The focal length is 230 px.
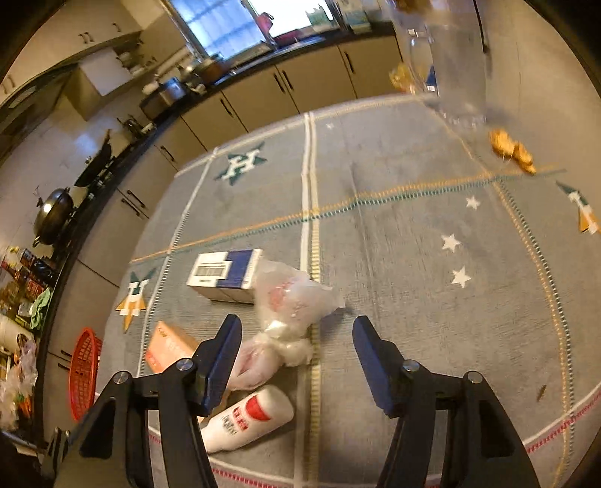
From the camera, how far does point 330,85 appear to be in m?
1.025

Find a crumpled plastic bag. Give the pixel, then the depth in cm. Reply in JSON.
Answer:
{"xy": [289, 300], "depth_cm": 14.0}

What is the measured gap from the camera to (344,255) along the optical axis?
0.621 ft

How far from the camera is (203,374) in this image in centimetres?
7.0

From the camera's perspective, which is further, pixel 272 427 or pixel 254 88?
pixel 254 88

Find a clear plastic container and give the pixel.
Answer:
(446, 63)

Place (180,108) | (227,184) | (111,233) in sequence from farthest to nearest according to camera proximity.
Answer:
(180,108) → (111,233) → (227,184)

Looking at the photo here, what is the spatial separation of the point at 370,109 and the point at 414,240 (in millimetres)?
276

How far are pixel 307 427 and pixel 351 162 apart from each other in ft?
0.875

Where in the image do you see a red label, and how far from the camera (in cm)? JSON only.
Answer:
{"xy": [256, 410], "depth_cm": 12.0}

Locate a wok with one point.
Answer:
(52,216)

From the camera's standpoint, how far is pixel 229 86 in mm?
1053

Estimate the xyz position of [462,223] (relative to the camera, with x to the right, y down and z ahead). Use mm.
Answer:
(143, -31, 158)

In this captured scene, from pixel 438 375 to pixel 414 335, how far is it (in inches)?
2.84

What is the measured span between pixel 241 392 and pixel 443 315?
0.161 meters

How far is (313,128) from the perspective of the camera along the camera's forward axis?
334mm

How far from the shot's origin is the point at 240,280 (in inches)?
6.68

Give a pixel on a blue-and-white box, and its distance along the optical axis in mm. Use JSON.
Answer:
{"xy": [225, 273], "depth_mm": 180}

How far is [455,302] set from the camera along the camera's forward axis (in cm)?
13.3

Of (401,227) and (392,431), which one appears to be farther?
(401,227)

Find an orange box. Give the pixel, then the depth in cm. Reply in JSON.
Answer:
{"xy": [169, 347], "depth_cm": 17.5}

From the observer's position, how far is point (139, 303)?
26.6cm

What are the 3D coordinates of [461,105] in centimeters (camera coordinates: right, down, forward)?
(23.7, -22.2, 20.9)
